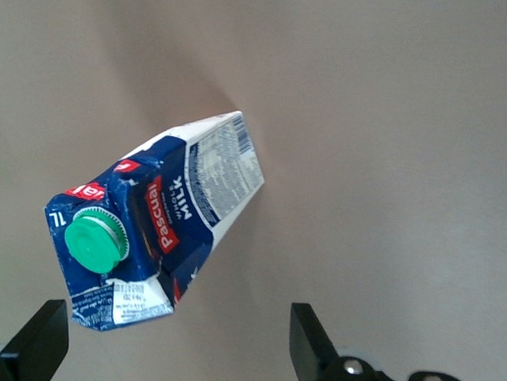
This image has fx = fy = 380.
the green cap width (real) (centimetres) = 3.1
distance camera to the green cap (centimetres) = 18.2
